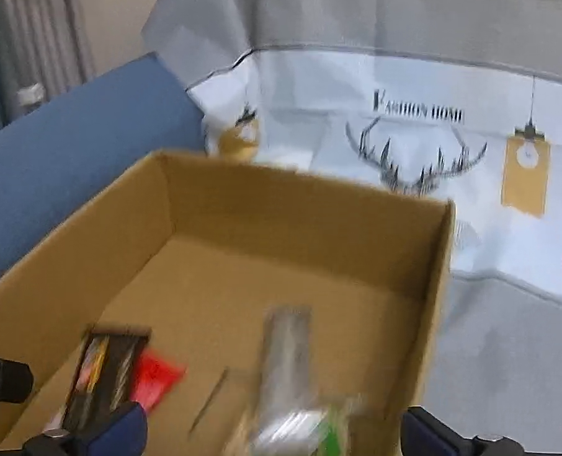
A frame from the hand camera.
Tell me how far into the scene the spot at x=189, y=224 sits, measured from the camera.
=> approximately 47.0 cm
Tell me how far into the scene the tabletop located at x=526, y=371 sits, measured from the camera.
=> approximately 35.8 cm
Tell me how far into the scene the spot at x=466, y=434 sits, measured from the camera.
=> approximately 31.5 cm
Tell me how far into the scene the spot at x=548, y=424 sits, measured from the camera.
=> approximately 31.2 cm
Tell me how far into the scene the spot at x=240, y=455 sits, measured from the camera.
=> approximately 25.7 cm
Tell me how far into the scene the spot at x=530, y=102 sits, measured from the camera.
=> approximately 53.8 cm
